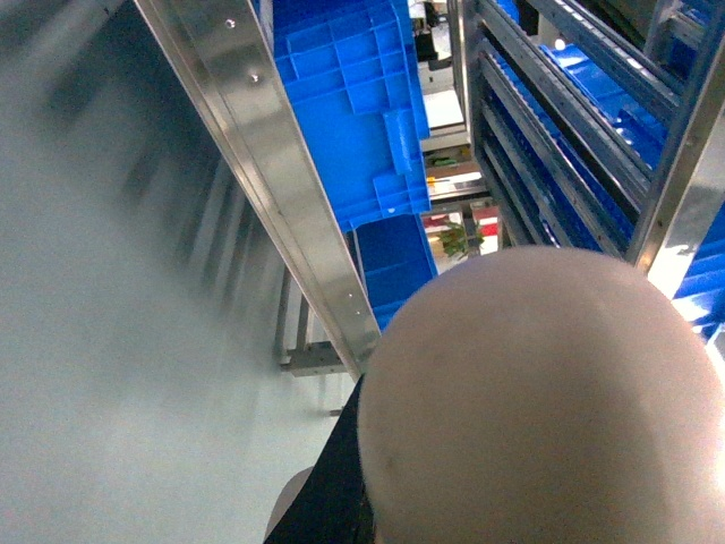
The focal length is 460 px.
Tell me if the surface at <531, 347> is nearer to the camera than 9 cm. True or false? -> True
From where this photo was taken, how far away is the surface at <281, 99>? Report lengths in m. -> The surface at <281, 99> sits about 0.506 m away.
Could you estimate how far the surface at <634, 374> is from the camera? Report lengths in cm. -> The depth is 6.5 cm.
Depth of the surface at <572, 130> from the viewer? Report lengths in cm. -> Approximately 91.4 cm.
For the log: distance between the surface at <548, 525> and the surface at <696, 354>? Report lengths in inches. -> 1.4 in
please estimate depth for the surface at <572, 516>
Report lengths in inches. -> Roughly 2.4 in from the viewpoint.
